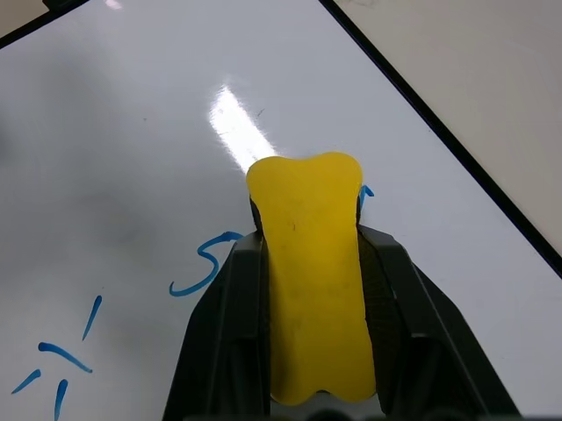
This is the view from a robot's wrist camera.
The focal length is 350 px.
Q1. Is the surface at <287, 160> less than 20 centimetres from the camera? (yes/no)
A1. Yes

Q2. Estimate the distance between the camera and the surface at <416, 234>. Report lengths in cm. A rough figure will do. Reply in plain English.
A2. The camera is 12 centimetres from the surface at <416, 234>.

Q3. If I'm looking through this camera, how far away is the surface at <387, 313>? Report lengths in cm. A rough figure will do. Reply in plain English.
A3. 7 centimetres or so.

